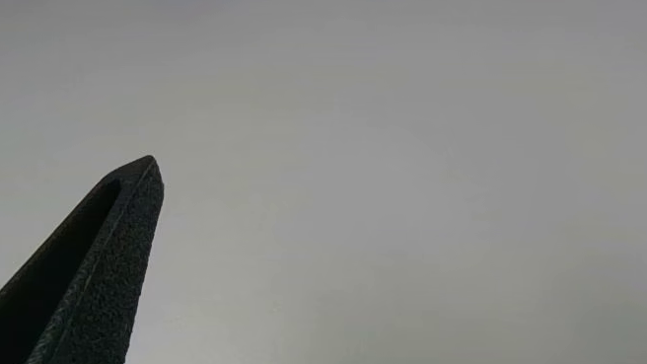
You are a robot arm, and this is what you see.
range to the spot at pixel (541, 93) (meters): 0.351
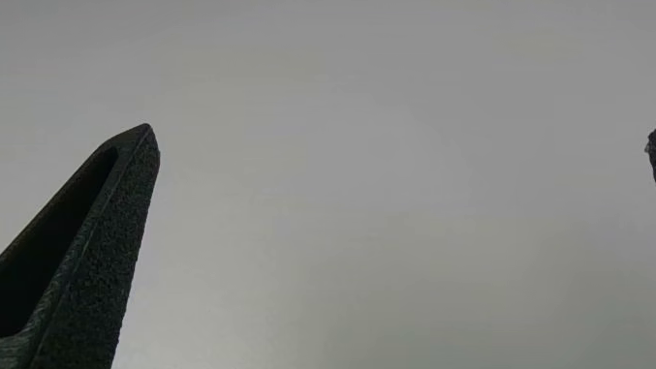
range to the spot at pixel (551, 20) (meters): 0.375
